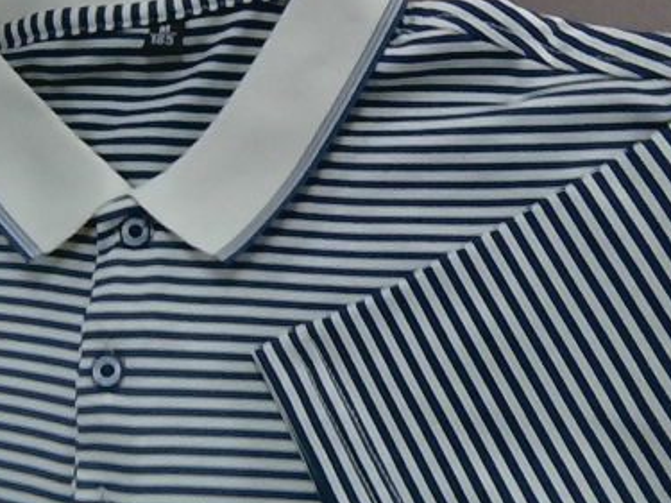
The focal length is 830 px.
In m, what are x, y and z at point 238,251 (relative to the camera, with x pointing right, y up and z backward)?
(-0.033, 0.000, -0.280)

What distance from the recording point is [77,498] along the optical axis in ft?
0.91

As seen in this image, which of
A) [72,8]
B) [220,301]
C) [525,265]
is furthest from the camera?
[72,8]

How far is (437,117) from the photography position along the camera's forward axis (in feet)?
0.93

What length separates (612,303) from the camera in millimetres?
256

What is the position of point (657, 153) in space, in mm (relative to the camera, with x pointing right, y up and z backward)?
(102, 31, -259)

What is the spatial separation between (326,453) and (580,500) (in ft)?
0.26

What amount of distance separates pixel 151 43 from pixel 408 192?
111 millimetres

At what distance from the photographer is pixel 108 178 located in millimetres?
300

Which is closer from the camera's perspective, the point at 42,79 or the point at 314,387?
the point at 314,387

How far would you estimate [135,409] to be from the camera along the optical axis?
0.909 feet

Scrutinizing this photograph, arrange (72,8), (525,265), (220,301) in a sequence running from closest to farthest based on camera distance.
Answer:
1. (525,265)
2. (220,301)
3. (72,8)

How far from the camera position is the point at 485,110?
0.913 ft

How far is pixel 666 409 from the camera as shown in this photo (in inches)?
9.45

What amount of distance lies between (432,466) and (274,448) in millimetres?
51

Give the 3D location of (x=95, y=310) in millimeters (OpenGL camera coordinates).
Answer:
(-82, -20, -287)

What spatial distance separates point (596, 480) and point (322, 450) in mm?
84

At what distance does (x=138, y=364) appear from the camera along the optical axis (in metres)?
0.28

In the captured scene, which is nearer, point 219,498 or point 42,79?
point 219,498

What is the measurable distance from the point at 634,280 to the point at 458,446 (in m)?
0.07

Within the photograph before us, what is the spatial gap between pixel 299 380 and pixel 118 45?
0.14 m

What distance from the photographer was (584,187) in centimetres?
26.5
